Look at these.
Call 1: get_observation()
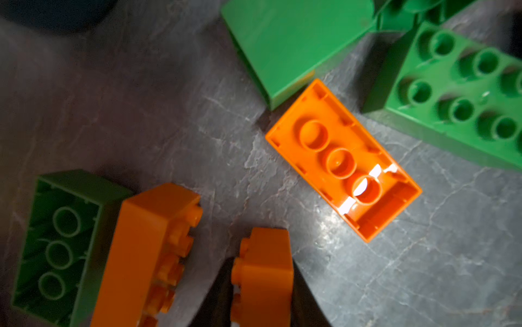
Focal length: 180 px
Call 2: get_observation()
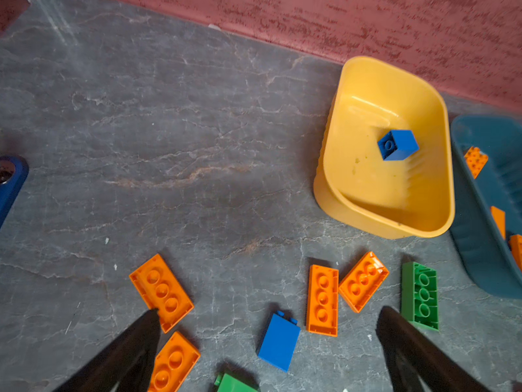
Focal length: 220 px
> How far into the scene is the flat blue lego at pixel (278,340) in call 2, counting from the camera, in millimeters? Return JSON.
{"result_mm": 219}
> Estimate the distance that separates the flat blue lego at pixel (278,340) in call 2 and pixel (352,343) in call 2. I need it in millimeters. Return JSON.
{"result_mm": 89}
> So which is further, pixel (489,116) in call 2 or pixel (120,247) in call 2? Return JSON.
{"result": "pixel (489,116) in call 2"}
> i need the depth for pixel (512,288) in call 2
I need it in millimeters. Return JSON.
{"result_mm": 241}
